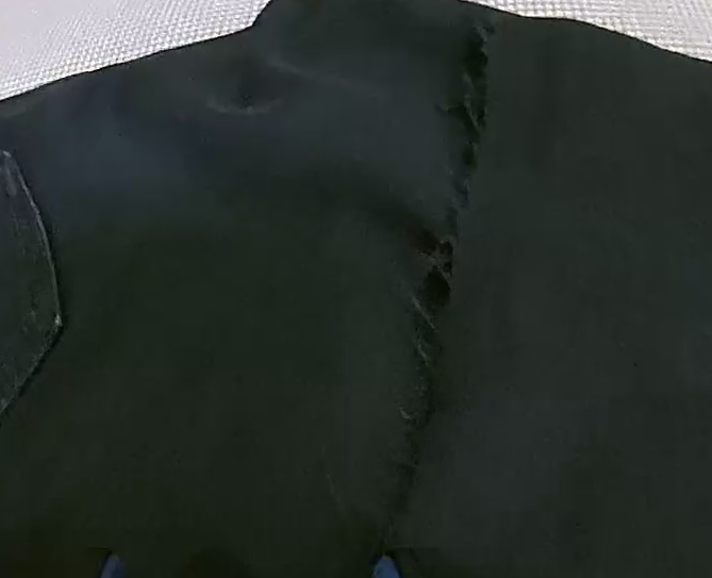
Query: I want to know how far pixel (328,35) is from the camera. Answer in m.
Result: 0.182
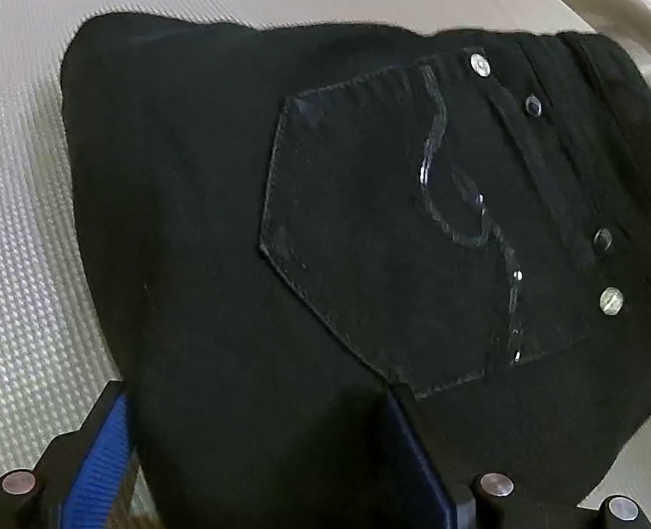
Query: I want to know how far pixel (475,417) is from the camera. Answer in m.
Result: 0.130
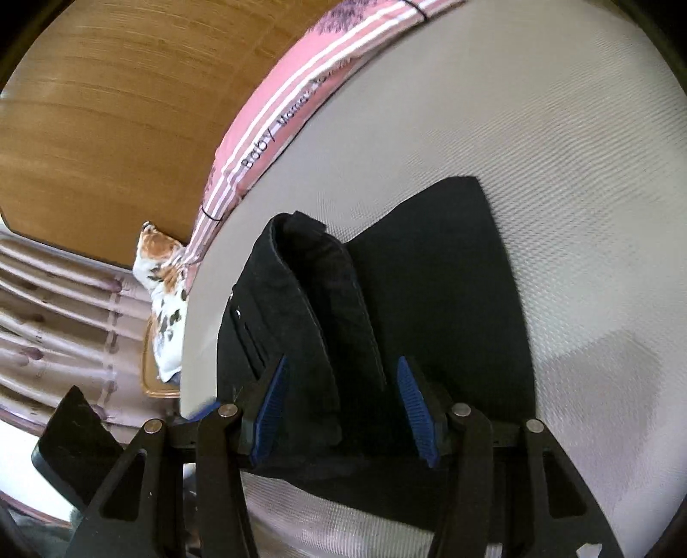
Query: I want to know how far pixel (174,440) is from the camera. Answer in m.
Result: 0.064
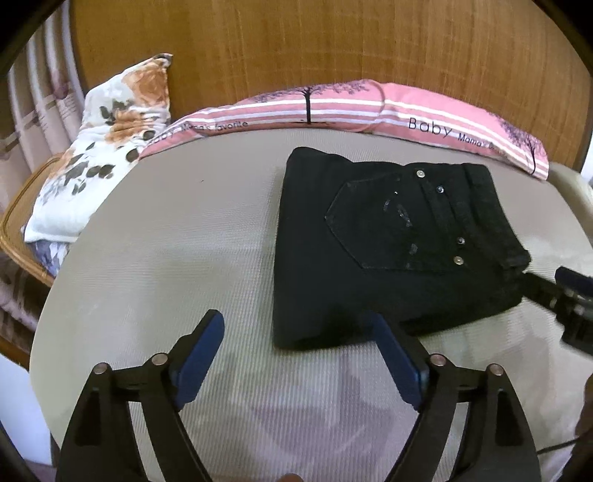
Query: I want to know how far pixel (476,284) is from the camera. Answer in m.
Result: 0.156
